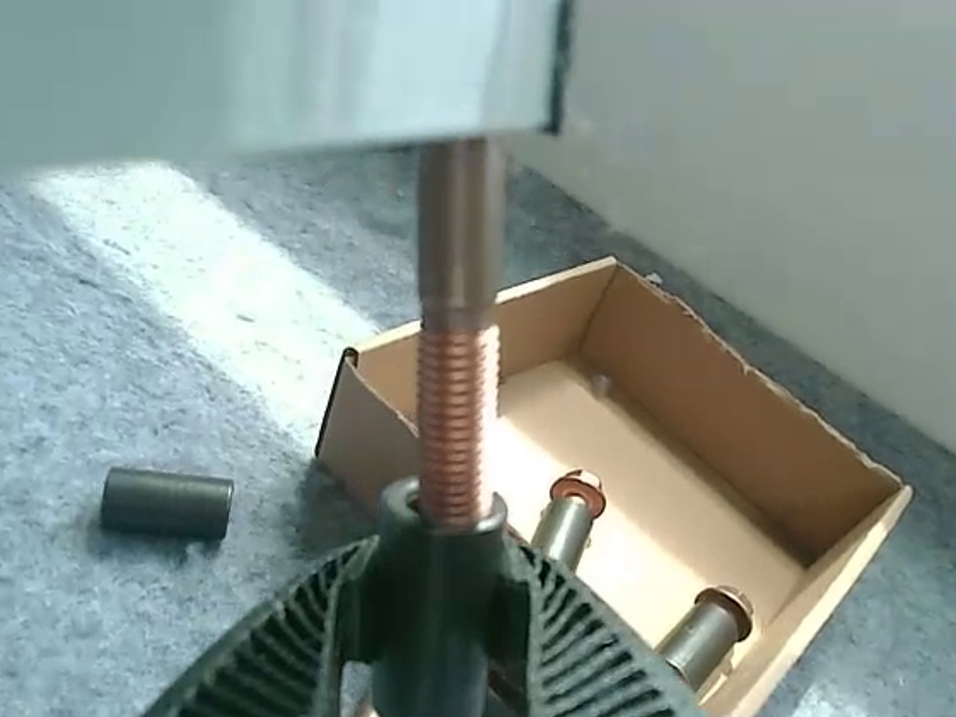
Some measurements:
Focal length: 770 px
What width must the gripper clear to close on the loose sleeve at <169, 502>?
1.8 centimetres
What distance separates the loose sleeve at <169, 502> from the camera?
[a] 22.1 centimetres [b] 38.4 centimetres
a
